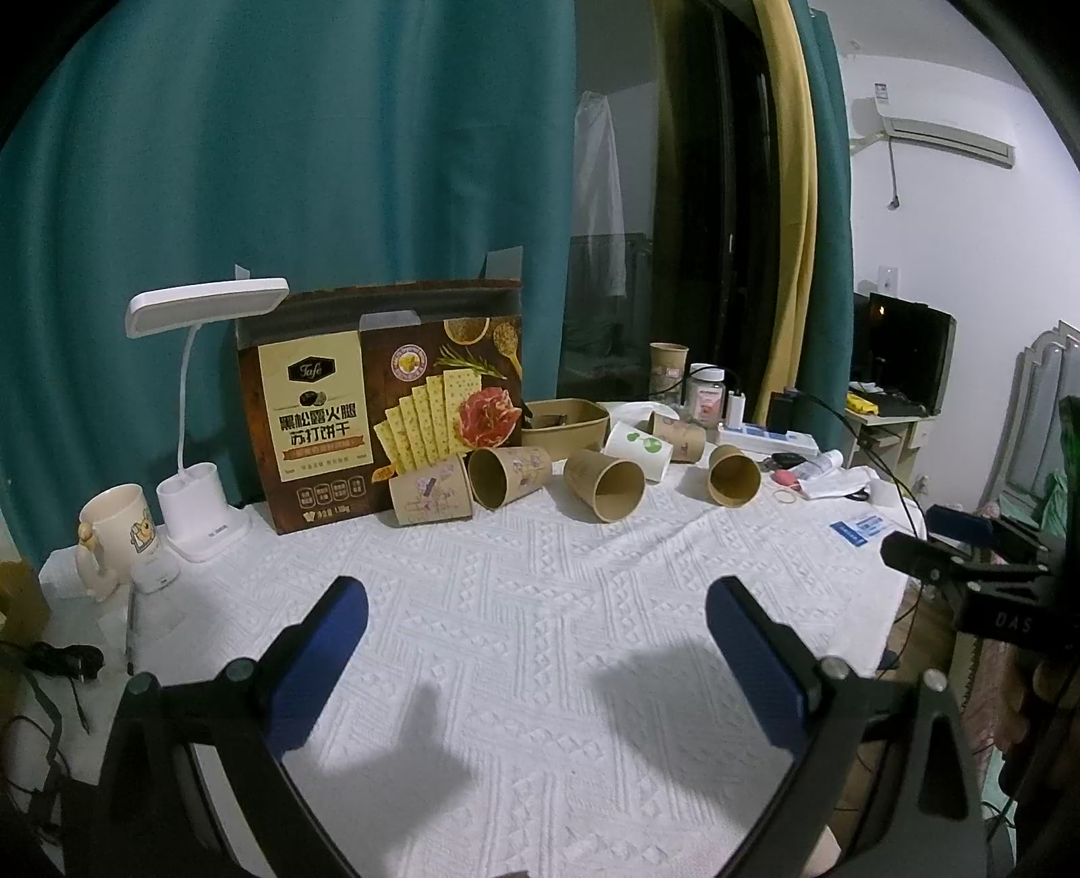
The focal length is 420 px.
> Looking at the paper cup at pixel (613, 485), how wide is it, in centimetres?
9.4cm
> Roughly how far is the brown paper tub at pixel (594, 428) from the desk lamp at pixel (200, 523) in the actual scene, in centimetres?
54.1cm
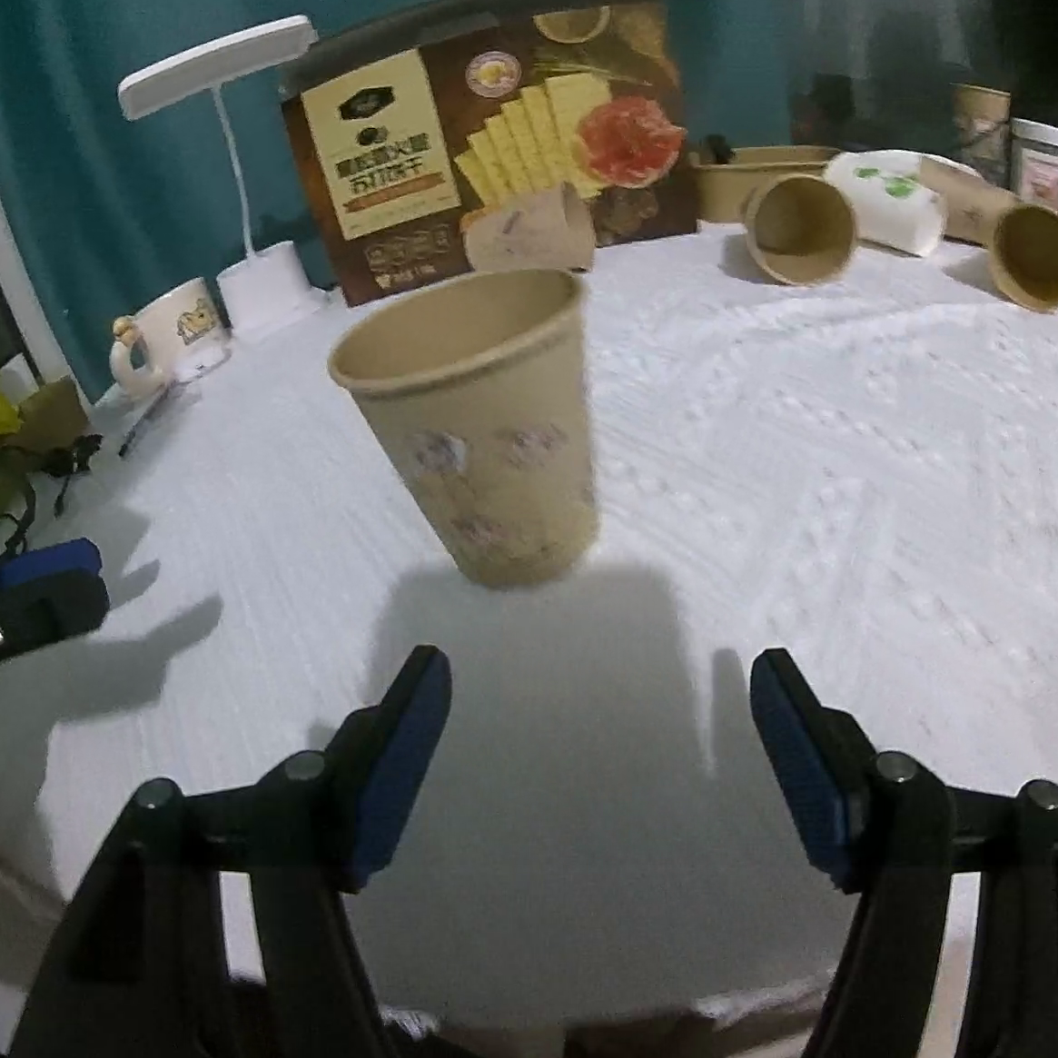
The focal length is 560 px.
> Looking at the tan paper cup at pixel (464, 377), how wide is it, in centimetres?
5.7cm
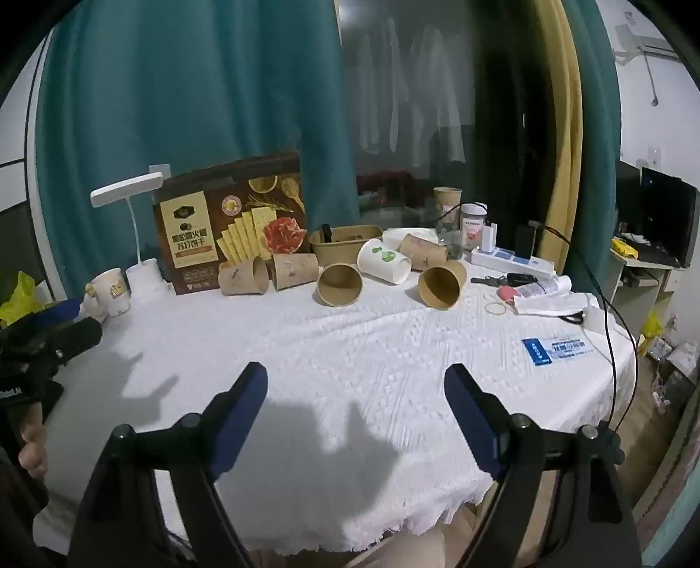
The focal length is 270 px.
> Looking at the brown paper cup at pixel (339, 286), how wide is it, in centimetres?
7.4cm
